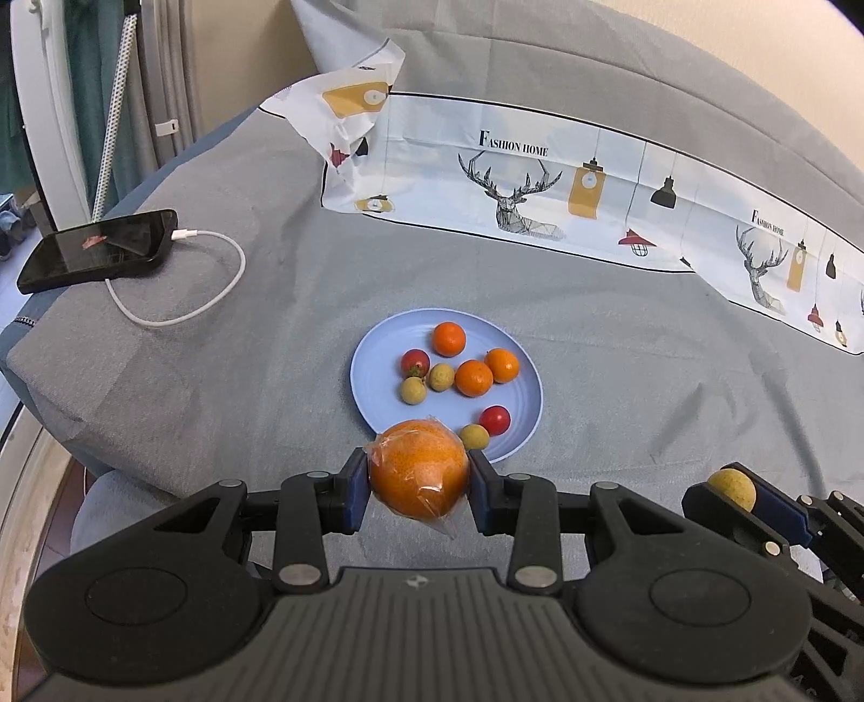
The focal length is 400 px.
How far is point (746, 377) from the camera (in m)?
0.49
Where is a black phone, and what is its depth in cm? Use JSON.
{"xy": [133, 244], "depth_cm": 25.6}
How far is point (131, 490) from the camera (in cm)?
23.6
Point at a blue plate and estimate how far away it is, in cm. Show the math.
Location: (376, 376)
Edges: (353, 356), (542, 403)
Apparent size = sqrt((542 - 353)^2 + (403 - 356)^2) = 195 px
Physical size: about 20.0 cm
Distance from the camera = focal length * physical size / apparent size = 400 * 20.0 / 195 = 41.0 cm
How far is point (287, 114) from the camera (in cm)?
47.2
